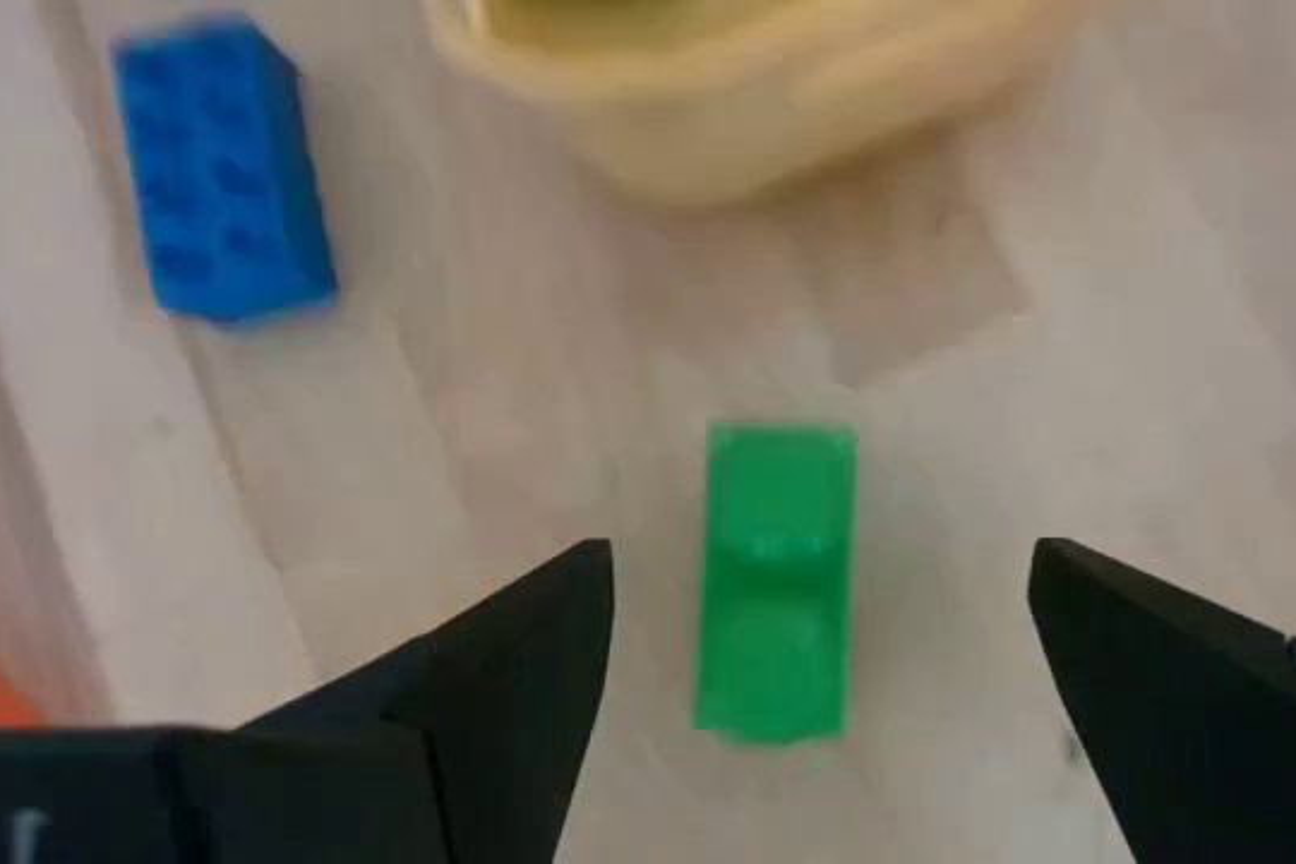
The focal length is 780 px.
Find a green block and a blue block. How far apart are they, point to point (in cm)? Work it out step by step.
Green block: pixel (781, 577), depth: about 14.9 cm
Blue block: pixel (222, 166), depth: about 16.5 cm
Difference across the image: about 14.7 cm
Depth difference = 16.5 - 14.9 = 1.6 cm
Total distance = sqrt(difference across the image^2 + depth difference^2) = sqrt(14.7^2 + 1.6^2) = 14.8 cm
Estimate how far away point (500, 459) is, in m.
0.173
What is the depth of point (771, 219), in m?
0.177
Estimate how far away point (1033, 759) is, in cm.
16.0
